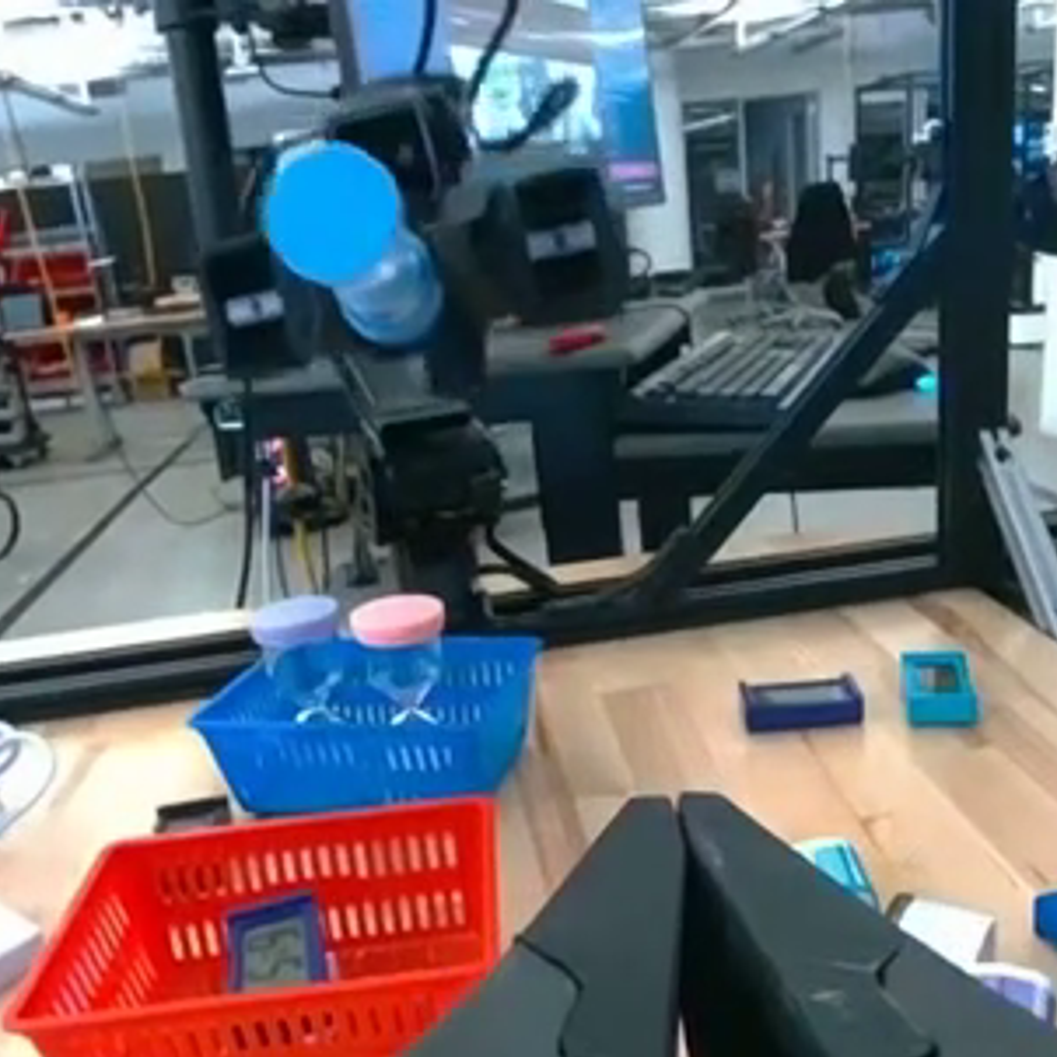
1. What's the actual width across the blue disc seen at (334, 194) in inches?
2
